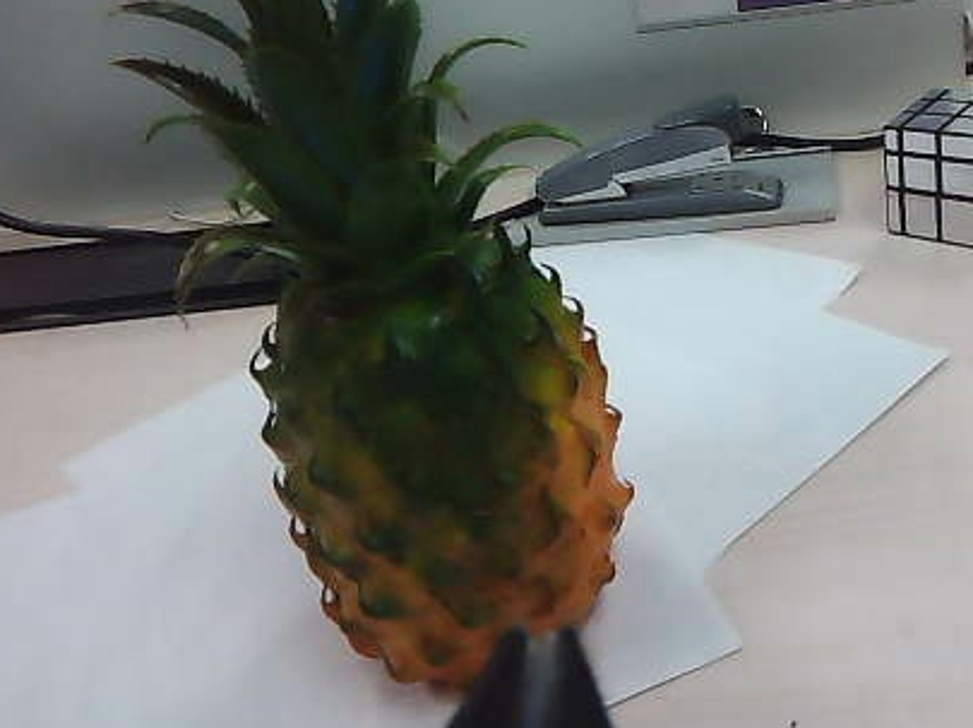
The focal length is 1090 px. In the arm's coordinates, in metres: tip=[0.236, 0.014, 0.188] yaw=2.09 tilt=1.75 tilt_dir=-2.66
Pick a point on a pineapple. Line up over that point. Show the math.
Pineapple: pixel (438, 414)
Where the gripper would land: below the picture
Offset right in the picture ≈ -0.055 m
Offset up in the picture ≈ 0.159 m
Picture right, in the arm's axes = (cos(yaw), sin(yaw)) = (cos(2.09), sin(2.09)) = (-0.496, 0.868)
Picture up, in the arm's axes = (-sin(yaw), cos(yaw)) = (-0.868, -0.496)
Move = offset right · picture right + offset up · picture up = -0.055 · (-0.496, 0.868) + 0.159 · (-0.868, -0.496) = (-0.111, -0.127) m
Goal = tip + move = (0.236, 0.014) + (-0.111, -0.127) = (0.125, -0.113) m
Distance to move = √((-0.111)² + (-0.127)²) = 0.169 m
Already lined up (within 0.02 m)? 0.169 ≥ 0.02, so no
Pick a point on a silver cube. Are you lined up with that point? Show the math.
Silver cube: pixel (964, 164)
Where the gripper would land: below the picture
Offset right in the picture ≈ 0.135 m
Offset up in the picture ≈ 0.400 m
Picture right, in the arm's axes = (cos(yaw), sin(yaw)) = (cos(2.09), sin(2.09)) = (-0.496, 0.868)
Picture up, in the arm's axes = (-sin(yaw), cos(yaw)) = (-0.868, -0.496)
Move = offset right · picture right + offset up · picture up = 0.135 · (-0.496, 0.868) + 0.400 · (-0.868, -0.496) = (-0.414, -0.081) m
Goal = tip + move = (0.236, 0.014) + (-0.414, -0.081) = (-0.178, -0.067) m
Distance to move = √((-0.414)² + (-0.081)²) = 0.422 m
Lined up (within 0.02 m)? 0.422 ≥ 0.02, so no
